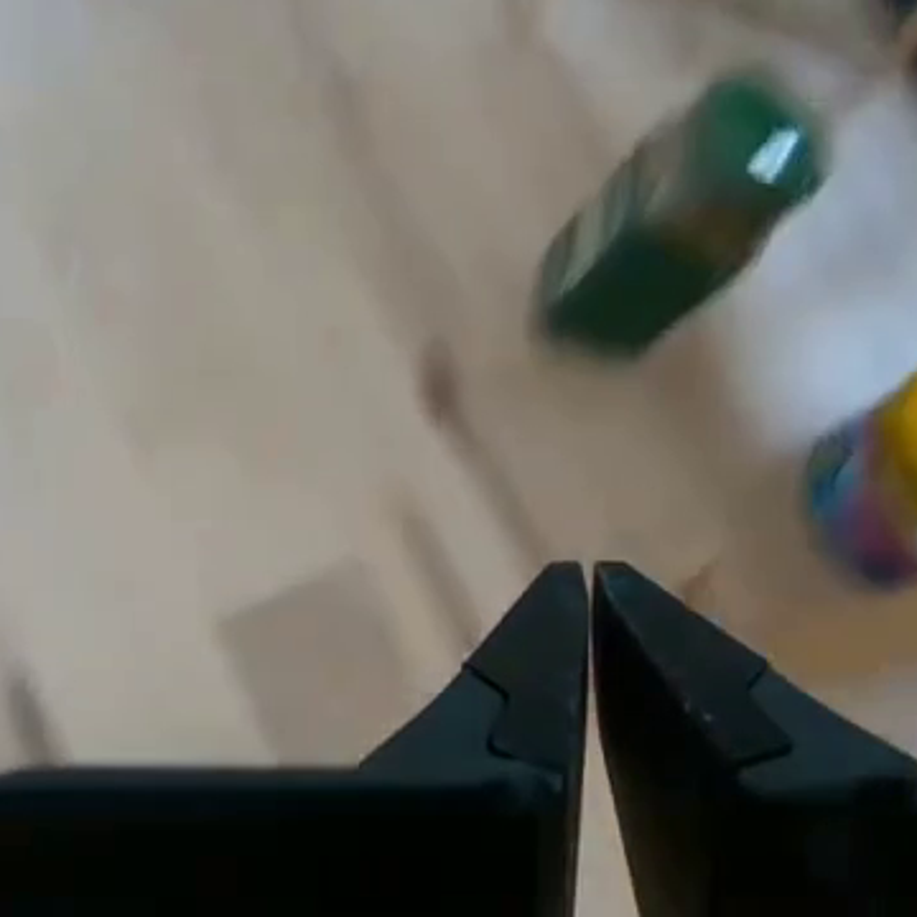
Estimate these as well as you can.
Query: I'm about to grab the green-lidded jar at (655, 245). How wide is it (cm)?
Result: 5.0
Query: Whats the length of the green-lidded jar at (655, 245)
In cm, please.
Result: 10.6
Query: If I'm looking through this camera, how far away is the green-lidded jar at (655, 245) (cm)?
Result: 25.5
